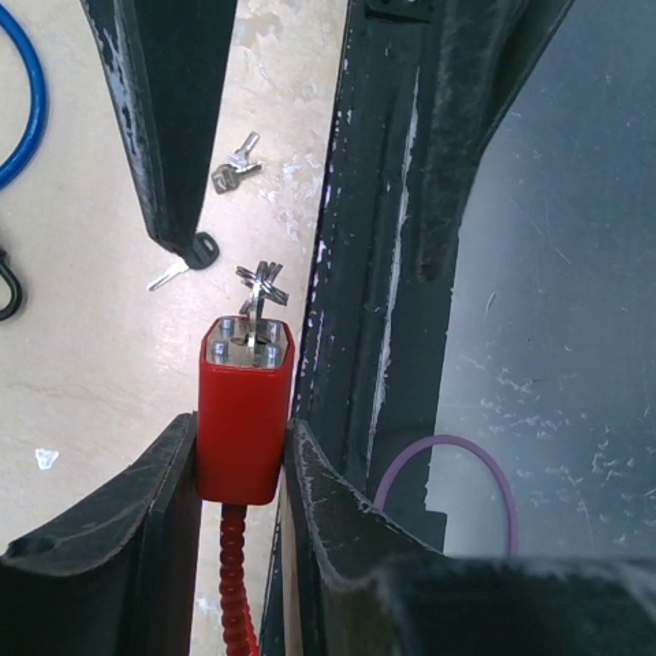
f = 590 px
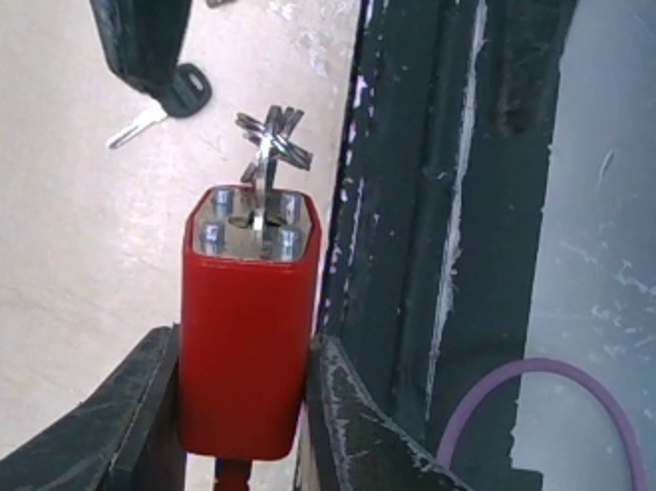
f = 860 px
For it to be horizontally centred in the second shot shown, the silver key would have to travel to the right.
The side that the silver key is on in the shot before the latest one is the left.
